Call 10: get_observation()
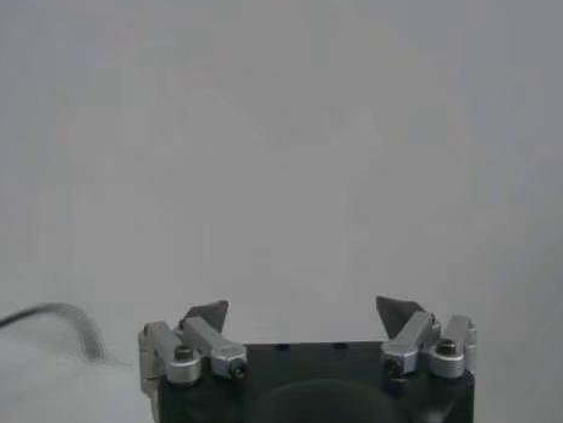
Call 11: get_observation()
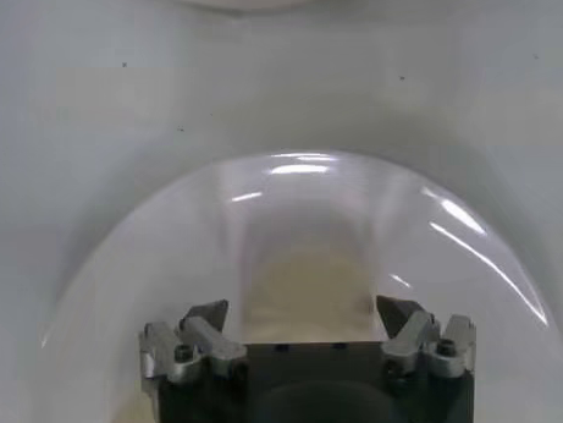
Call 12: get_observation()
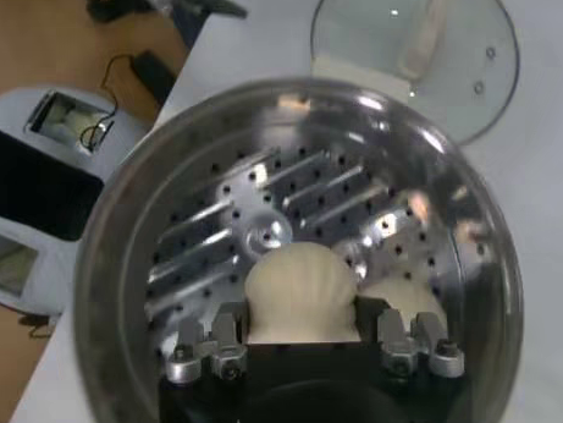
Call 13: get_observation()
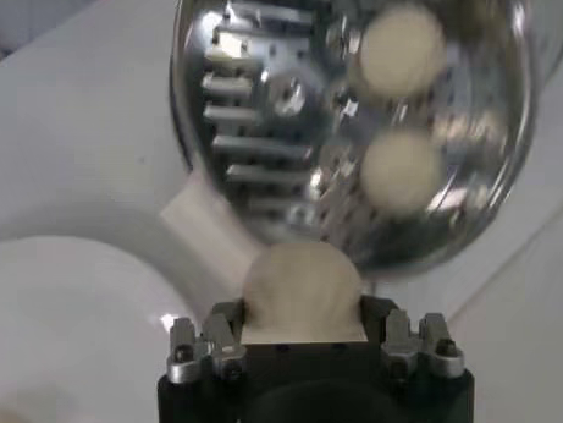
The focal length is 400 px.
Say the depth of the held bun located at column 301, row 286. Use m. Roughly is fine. Somewhere near 0.23 metres.
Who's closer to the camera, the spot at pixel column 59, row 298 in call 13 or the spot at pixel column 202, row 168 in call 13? The nearer one is the spot at pixel column 202, row 168 in call 13.
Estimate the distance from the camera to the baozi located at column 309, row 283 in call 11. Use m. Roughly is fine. The camera is 0.25 metres from the baozi located at column 309, row 283 in call 11.
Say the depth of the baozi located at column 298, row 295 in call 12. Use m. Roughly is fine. Approximately 0.23 metres.
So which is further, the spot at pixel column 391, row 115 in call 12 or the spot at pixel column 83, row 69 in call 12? The spot at pixel column 83, row 69 in call 12.
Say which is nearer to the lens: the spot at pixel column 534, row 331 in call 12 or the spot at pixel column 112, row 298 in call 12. It looks like the spot at pixel column 112, row 298 in call 12 is nearer.
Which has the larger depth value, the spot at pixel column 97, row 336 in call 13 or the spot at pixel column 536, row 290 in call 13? That's the spot at pixel column 536, row 290 in call 13.
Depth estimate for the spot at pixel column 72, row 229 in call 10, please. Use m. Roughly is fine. The depth is 0.47 metres.
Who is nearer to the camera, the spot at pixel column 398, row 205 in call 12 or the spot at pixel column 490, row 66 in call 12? The spot at pixel column 398, row 205 in call 12.
